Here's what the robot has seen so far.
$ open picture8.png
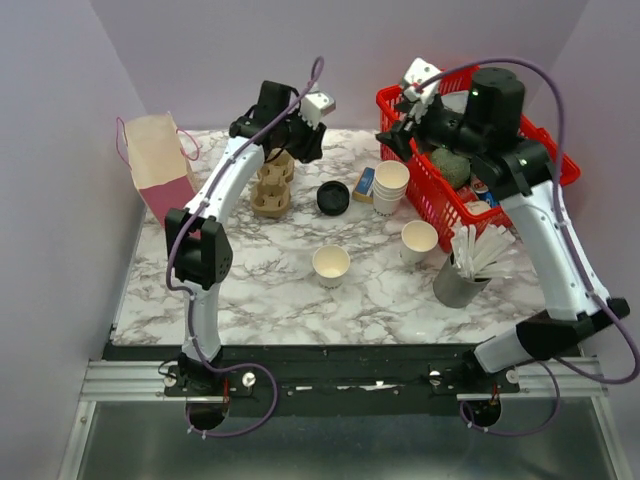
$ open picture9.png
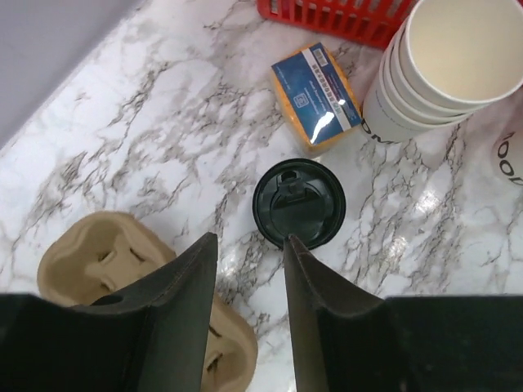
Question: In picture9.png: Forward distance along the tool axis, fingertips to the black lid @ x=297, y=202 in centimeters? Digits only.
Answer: 12.7

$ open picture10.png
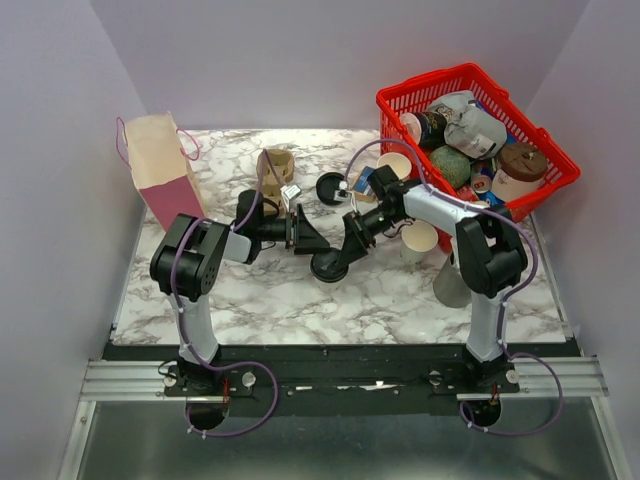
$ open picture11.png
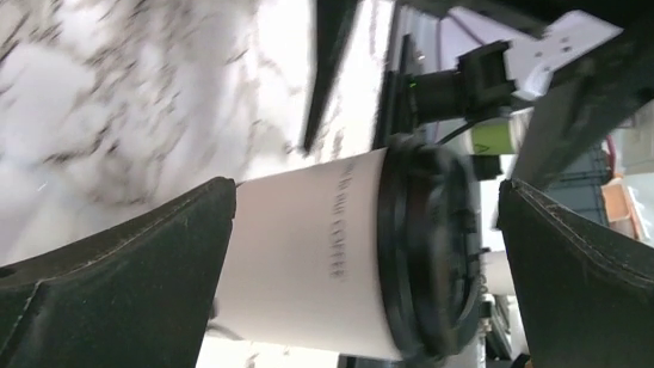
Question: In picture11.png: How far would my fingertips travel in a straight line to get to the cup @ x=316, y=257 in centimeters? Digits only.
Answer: 2.9

